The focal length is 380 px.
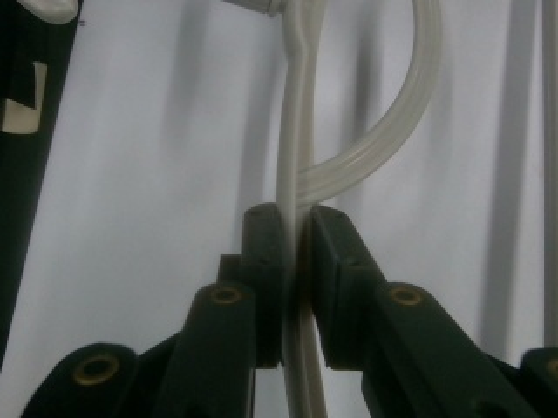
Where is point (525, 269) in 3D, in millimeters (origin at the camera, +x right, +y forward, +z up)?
(90, 143, -22)

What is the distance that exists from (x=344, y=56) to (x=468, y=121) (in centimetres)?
5.6

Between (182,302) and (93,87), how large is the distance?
0.324 ft

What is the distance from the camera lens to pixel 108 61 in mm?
160

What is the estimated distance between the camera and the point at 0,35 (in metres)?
0.223

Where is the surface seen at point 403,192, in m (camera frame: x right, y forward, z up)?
(0.048, 0.148, 0.006)

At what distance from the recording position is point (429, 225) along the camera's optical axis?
0.146 metres

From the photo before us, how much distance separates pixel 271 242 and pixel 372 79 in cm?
10.3

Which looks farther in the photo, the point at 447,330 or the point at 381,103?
the point at 381,103

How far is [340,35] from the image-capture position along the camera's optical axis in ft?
0.534

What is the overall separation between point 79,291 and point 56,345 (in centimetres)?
2.1

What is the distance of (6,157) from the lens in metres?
0.216

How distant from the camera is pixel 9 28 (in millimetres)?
227

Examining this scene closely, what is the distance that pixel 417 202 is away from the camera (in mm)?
148

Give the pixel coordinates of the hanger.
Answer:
(299, 131)

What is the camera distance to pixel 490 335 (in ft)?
0.451

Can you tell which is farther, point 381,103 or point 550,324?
point 381,103

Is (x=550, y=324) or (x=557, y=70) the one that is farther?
(x=557, y=70)
